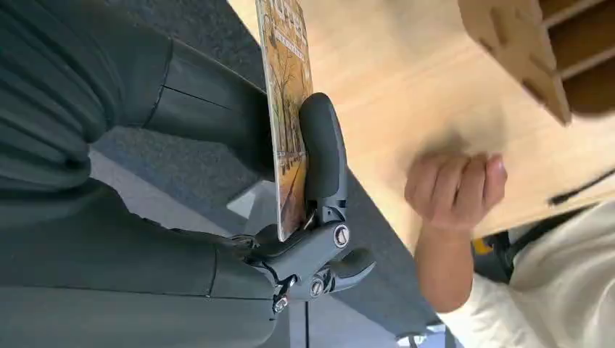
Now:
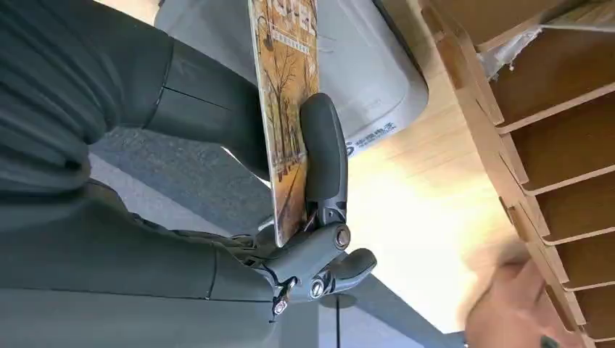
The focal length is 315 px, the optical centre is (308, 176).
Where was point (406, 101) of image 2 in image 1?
out of view
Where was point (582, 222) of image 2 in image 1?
out of view
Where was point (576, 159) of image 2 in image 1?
out of view
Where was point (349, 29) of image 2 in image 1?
out of view
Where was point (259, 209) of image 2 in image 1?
[228, 186]
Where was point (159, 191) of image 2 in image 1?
[121, 165]
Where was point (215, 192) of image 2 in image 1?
[182, 167]
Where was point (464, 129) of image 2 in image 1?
out of view
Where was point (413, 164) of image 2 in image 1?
[393, 15]
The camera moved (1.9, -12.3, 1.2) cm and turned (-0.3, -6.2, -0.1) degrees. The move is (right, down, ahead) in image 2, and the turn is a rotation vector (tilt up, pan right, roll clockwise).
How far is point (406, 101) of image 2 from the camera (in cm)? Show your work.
In image 1: out of view, so can't triangulate
Estimated depth: about 16.0 cm
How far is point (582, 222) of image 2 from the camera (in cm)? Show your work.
In image 1: out of view, so can't triangulate
Estimated depth: about 11.6 cm
